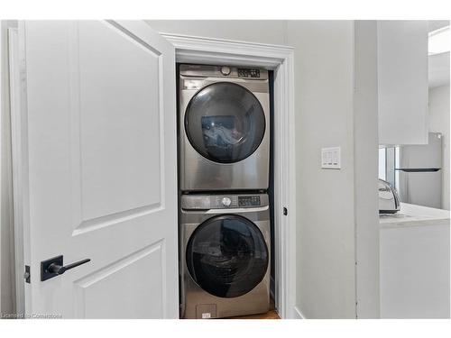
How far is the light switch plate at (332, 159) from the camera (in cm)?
124.3
